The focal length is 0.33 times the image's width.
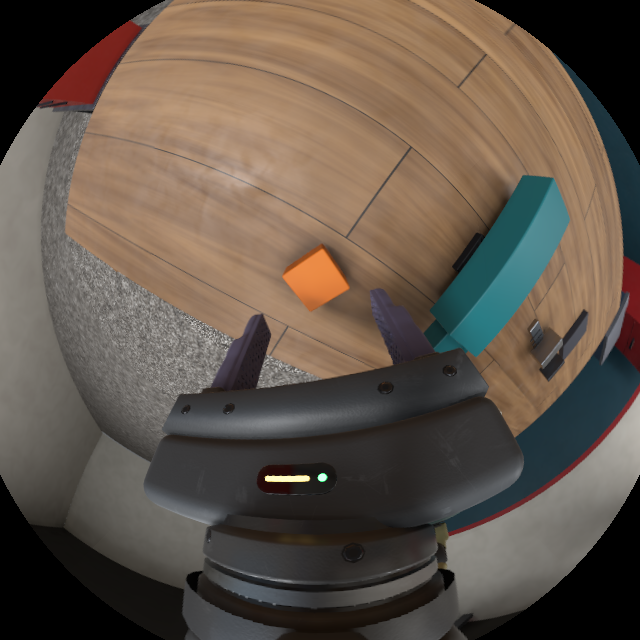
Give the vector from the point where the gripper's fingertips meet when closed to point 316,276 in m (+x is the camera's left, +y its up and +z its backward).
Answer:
(0.002, 0.038, -0.054)

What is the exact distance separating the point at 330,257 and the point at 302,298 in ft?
0.166

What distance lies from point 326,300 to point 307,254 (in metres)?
0.052

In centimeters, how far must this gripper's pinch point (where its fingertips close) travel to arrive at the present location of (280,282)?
10.6

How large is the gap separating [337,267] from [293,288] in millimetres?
49

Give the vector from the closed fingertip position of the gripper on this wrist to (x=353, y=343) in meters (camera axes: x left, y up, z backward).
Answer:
(-0.047, -0.037, -0.134)

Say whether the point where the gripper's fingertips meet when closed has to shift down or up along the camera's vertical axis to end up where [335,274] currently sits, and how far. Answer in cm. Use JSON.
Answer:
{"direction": "up", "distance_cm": 4.0}

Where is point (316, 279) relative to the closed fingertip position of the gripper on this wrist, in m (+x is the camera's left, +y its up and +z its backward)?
(0.002, 0.035, -0.056)

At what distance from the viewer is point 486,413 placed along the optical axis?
1.52 inches

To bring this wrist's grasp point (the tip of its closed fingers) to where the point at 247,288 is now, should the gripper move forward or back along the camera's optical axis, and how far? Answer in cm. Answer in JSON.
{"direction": "forward", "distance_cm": 9.1}

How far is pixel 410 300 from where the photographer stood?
0.254 metres

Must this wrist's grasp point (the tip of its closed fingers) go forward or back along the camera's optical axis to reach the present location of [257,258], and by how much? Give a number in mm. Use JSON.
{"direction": "forward", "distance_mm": 73}

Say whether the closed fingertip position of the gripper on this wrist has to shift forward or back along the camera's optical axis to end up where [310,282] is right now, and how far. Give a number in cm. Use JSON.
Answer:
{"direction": "forward", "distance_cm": 5.7}

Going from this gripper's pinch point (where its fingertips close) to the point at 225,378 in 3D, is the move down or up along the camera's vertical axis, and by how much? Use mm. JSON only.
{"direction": "down", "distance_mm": 33}

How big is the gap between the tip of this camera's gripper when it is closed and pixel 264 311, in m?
0.127

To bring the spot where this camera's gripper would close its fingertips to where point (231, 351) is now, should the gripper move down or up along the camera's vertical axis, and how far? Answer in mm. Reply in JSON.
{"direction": "down", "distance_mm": 23}

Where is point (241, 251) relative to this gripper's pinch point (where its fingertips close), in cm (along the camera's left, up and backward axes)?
(8.6, 7.2, -6.8)

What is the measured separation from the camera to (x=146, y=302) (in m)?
1.168

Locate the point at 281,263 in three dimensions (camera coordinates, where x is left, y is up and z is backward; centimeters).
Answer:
(4.3, 6.3, -22.9)

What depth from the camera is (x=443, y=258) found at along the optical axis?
8.83 inches
